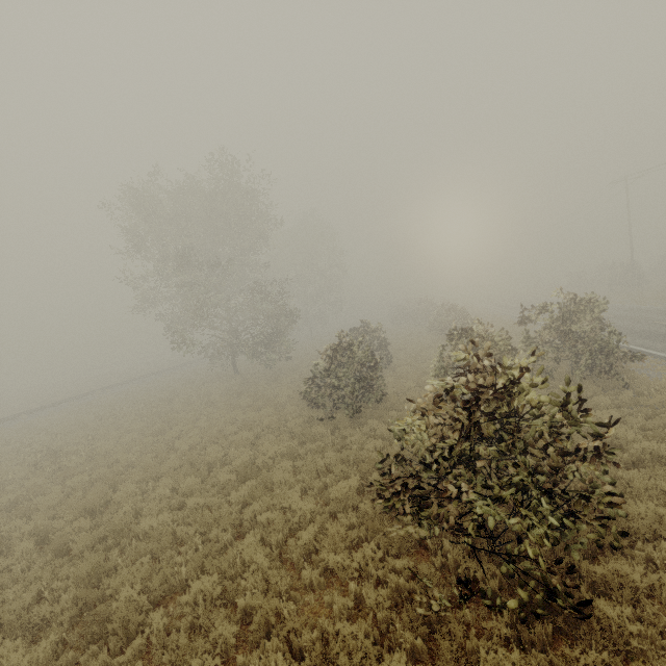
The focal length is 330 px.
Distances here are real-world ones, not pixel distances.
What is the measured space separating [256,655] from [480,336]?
397 inches

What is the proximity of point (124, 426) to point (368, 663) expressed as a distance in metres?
19.9

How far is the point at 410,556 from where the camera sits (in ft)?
21.2

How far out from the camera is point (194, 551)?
7.51 m

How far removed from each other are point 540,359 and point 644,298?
24.2m

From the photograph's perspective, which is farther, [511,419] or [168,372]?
[168,372]

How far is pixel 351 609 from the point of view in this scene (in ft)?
18.0

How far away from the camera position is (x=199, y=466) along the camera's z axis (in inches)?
484

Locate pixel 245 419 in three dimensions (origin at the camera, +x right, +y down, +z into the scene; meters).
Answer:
(-4.32, 4.27, 16.36)

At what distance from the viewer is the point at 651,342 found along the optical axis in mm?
15789

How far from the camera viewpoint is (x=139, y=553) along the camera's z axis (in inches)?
304

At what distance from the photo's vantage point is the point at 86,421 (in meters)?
22.8

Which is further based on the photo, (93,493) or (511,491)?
(93,493)

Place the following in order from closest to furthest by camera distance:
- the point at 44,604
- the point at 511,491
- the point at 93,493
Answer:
the point at 511,491, the point at 44,604, the point at 93,493

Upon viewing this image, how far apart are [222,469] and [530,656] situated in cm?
896

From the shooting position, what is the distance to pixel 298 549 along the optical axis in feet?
22.2

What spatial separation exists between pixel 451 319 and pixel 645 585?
25579 mm

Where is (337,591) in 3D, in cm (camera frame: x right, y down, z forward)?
(8, 446, 574)

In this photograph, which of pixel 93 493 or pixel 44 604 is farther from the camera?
pixel 93 493

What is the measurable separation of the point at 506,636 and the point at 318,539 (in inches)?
130

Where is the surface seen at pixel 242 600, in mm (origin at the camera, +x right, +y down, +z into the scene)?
(-1567, 4665, 5797)

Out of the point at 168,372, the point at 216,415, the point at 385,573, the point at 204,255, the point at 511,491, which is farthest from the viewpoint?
the point at 168,372
